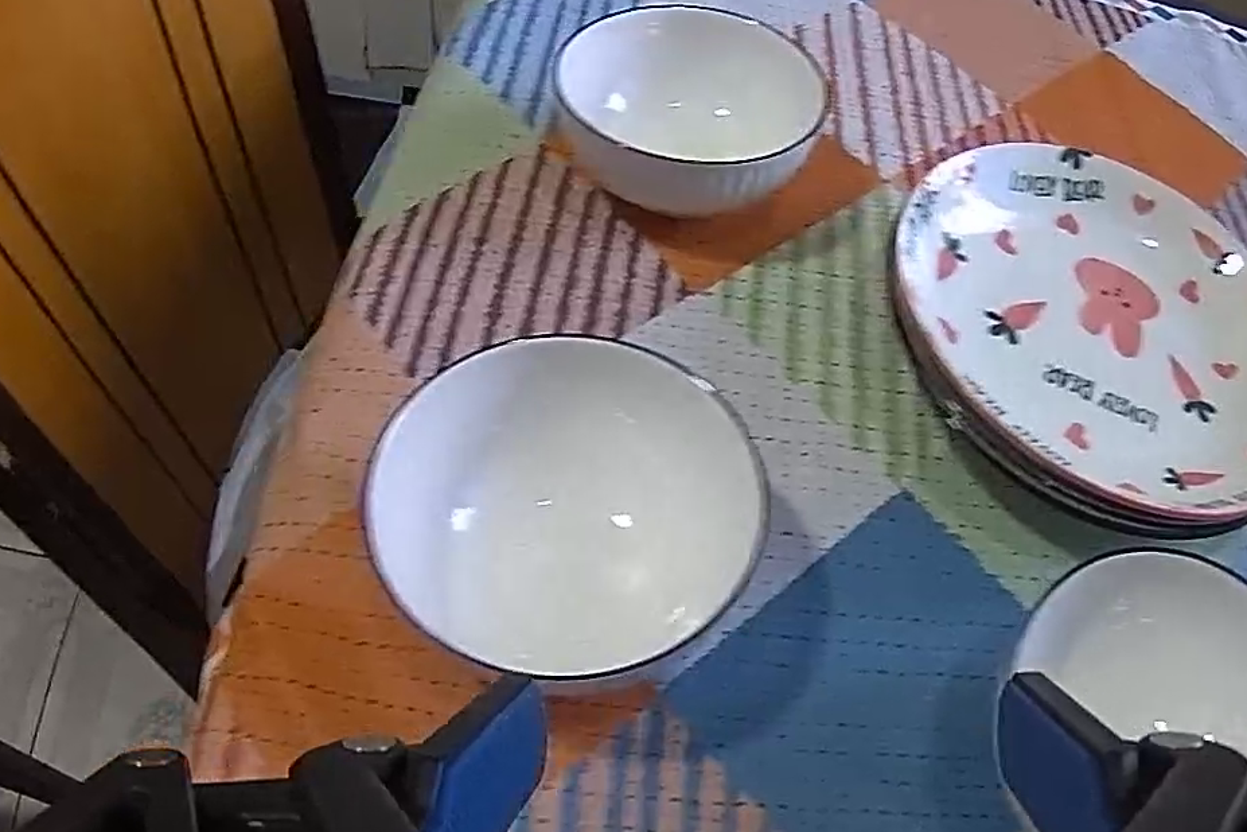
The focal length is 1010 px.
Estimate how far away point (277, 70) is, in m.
0.567
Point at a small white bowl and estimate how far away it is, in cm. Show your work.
Pixel: (685, 108)
Edges: (555, 92), (818, 130)
Size in pixels = sqrt((818 - 555)^2 + (130 - 92)^2) = 266 px
Physical size: about 11.4 cm
Distance = focal length * physical size / size in pixels = 1010 * 11.4 / 266 = 43.3 cm
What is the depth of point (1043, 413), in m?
0.373
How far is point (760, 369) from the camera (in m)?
0.400
